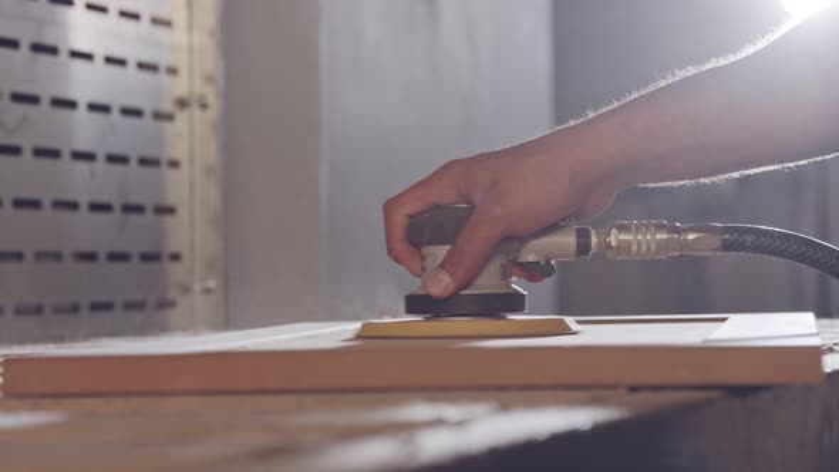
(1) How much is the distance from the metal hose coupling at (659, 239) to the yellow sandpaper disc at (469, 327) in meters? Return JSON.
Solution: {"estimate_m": 0.24}
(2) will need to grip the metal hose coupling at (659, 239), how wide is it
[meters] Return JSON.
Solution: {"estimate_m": 0.03}
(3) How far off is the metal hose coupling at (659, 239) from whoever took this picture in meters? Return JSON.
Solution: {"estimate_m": 1.36}
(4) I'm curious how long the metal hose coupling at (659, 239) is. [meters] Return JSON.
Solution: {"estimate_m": 0.09}
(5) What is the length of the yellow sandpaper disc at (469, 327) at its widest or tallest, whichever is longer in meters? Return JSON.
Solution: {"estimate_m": 0.14}
